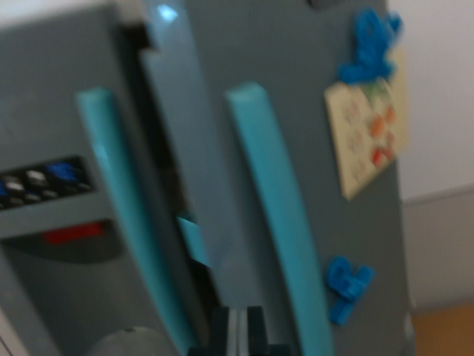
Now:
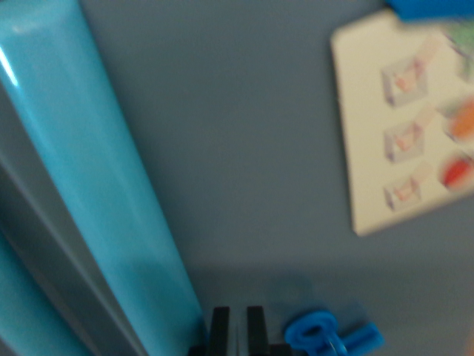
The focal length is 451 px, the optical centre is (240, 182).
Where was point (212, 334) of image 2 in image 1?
on the gripper
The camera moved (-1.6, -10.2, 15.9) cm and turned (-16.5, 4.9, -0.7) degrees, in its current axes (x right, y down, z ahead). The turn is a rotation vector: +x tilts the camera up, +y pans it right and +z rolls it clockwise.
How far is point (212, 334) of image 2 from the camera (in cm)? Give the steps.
Same point in image 1: it moves with the camera, so can't triangulate
Depth ~ 12.8 cm
